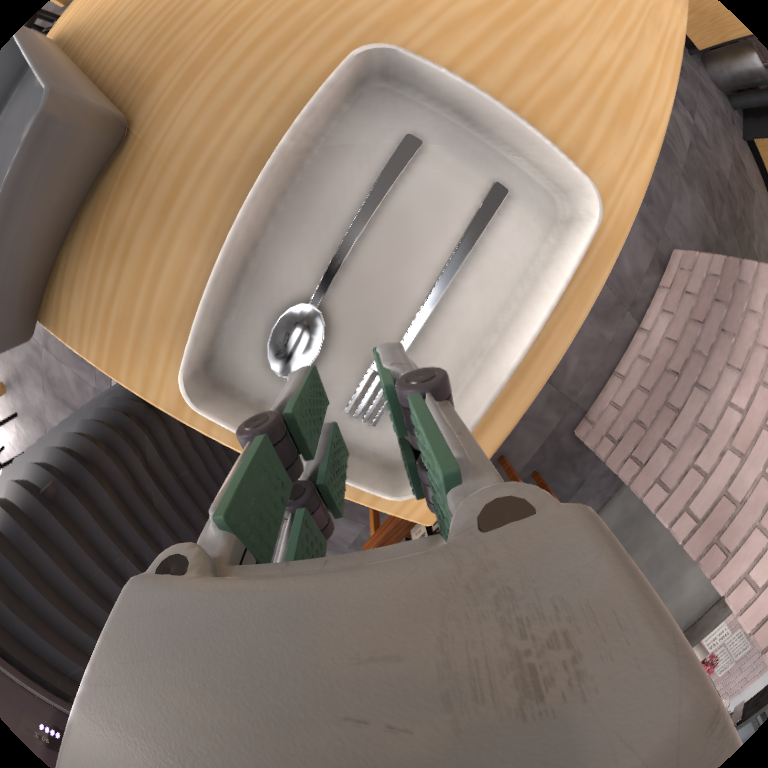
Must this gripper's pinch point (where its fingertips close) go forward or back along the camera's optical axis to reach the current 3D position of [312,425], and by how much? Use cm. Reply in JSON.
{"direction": "back", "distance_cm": 2.1}

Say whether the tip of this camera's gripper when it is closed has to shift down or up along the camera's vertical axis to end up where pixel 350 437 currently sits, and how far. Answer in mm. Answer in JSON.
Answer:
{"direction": "down", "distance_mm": 21}

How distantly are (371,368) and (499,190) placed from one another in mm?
139

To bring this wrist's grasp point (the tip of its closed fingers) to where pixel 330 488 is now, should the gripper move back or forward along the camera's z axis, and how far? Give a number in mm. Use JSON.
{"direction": "back", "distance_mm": 20}

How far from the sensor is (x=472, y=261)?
17.2cm

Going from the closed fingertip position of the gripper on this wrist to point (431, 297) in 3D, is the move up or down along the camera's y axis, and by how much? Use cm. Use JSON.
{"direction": "up", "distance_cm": 6.8}

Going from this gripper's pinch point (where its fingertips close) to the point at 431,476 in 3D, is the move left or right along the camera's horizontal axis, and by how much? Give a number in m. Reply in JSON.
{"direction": "right", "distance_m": 0.020}

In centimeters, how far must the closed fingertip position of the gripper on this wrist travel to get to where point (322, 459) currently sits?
2.2

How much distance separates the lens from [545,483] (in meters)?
1.123

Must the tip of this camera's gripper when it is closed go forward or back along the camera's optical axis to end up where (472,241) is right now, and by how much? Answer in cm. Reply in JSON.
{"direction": "forward", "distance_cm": 3.7}

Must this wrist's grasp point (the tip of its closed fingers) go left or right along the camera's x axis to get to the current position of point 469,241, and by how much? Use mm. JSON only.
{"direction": "right", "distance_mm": 61}

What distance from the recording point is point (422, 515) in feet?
0.829

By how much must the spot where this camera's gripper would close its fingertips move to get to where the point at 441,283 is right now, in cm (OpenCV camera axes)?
(4.4, -7.6, 4.6)

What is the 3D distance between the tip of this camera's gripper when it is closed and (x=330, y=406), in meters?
0.078

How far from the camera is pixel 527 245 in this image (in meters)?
0.169

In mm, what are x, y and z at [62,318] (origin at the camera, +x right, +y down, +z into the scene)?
(-284, -58, 159)

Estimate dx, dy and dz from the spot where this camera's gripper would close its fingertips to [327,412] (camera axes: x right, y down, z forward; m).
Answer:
(-0.028, 0.003, 0.075)

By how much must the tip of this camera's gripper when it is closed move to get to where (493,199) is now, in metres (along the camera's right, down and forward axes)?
(0.076, -0.128, 0.027)
